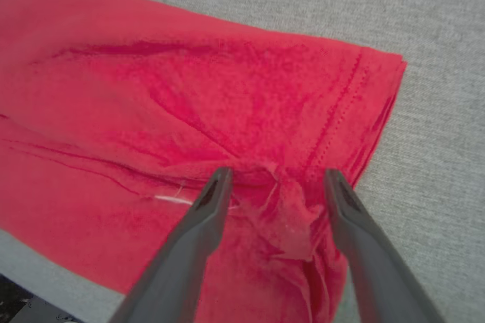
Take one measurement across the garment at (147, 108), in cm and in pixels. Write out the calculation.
Real size ≈ 15.0 cm
Endpoints: (109, 287), (170, 6)
Size in the image = sqrt((170 - 109)^2 + (287 - 6)^2) = 288 px
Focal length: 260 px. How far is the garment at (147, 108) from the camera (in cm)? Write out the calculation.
Distance = focal length * real size / size in the image = 260 * 15.0 / 288 = 13.5 cm
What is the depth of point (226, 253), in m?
0.119
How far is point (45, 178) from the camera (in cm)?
14.4
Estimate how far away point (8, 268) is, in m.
0.146
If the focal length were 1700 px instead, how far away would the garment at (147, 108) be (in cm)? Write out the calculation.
Distance = focal length * real size / size in the image = 1700 * 15.0 / 288 = 88.5 cm
